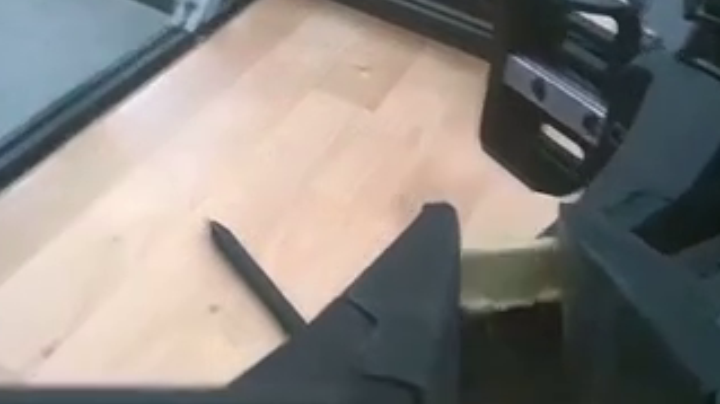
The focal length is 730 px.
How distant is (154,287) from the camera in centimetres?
38.9

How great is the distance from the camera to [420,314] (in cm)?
7.3

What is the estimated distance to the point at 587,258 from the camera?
0.282 feet

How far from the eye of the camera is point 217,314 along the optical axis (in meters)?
0.382

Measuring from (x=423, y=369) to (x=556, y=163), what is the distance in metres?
0.141

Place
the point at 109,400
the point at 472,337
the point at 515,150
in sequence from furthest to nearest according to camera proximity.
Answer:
the point at 515,150
the point at 472,337
the point at 109,400

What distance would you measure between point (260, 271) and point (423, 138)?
0.520 feet

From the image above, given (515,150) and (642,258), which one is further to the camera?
(515,150)

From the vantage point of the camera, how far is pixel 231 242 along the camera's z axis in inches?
16.02

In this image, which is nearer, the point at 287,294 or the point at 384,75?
the point at 287,294

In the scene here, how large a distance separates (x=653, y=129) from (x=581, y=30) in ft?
0.181

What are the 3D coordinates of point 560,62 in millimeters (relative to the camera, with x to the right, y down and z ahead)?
(53, -37, 189)

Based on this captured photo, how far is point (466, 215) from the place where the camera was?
45.1 cm

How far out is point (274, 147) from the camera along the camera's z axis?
1.552ft

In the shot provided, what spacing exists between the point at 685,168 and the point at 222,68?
1.412ft

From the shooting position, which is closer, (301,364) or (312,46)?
(301,364)

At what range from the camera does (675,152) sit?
0.443 ft

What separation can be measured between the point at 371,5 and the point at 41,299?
341 mm

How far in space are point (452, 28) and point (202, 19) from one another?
0.192 metres

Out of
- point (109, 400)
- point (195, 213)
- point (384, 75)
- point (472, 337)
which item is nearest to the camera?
point (109, 400)

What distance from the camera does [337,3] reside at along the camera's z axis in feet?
1.980

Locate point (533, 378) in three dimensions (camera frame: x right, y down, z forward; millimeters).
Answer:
(25, 25, 107)

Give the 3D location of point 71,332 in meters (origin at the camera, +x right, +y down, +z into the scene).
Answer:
(-0.135, 0.061, 0.367)
